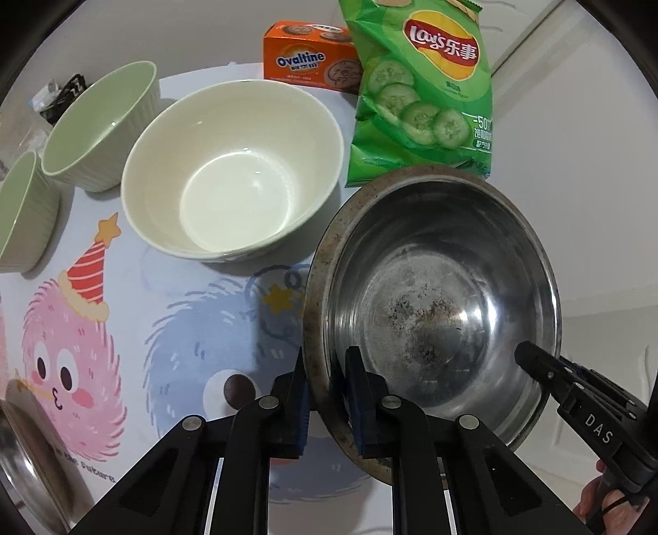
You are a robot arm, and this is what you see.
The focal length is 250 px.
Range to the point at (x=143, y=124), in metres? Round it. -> Looks like 0.11 metres.
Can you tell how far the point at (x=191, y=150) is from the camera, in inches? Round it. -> Its depth is about 5 inches.
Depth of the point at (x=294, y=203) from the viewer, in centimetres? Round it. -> It's about 16 centimetres away.
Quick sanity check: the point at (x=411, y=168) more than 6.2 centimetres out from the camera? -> Yes.
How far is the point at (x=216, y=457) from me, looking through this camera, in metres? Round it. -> Estimated at 0.06 metres.
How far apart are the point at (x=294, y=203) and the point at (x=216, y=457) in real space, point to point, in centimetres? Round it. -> roughly 15 centimetres
